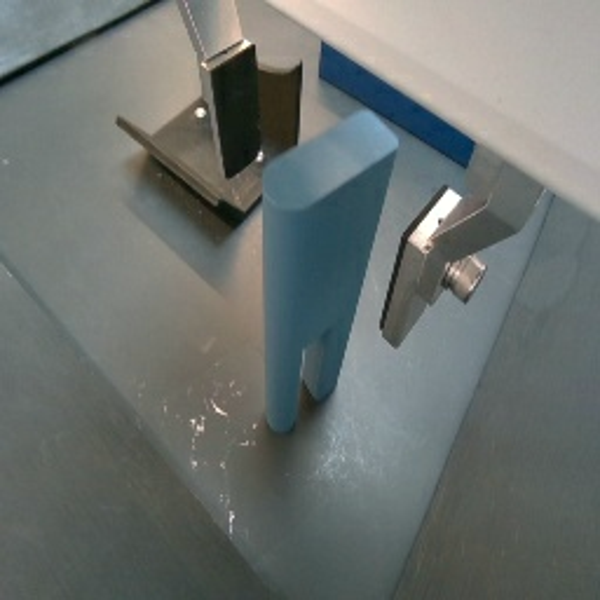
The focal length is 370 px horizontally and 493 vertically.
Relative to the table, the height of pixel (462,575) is 1 inch.
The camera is 9 inches above the table.
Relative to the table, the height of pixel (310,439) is 0 inches.
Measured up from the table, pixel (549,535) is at 2 inches.
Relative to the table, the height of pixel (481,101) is 8 inches.
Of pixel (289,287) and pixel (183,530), pixel (289,287) is higher.
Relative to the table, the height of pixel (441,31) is 8 inches.
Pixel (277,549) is 0 inches above the table.
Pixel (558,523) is 2 inches above the table.
